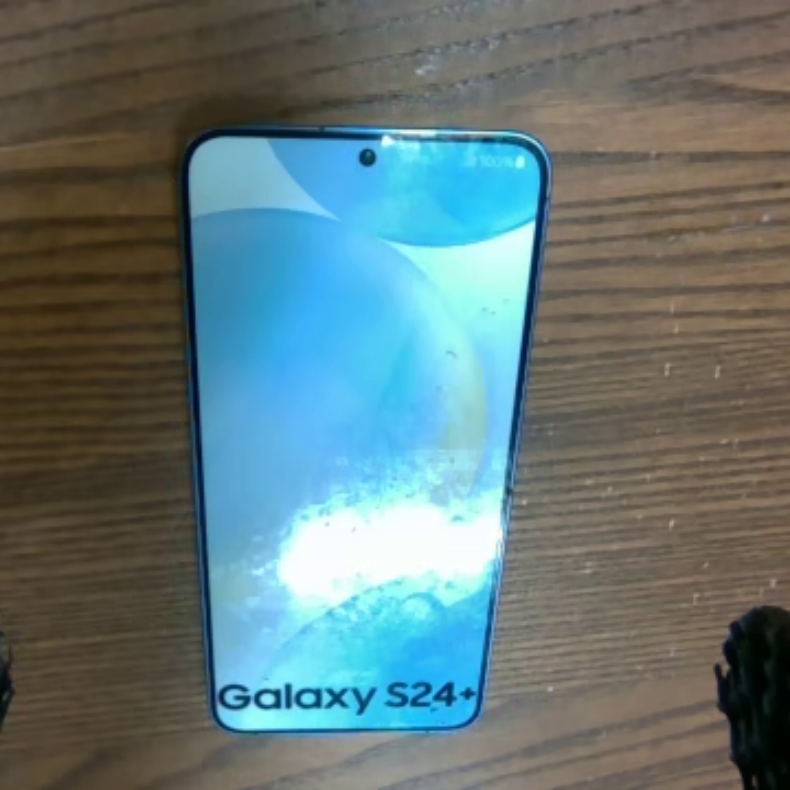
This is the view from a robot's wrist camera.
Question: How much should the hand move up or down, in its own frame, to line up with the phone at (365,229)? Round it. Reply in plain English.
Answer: Looks like 4 centimeters up.

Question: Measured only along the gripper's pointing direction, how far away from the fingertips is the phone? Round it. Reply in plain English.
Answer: 8 centimeters in the pointing direction.

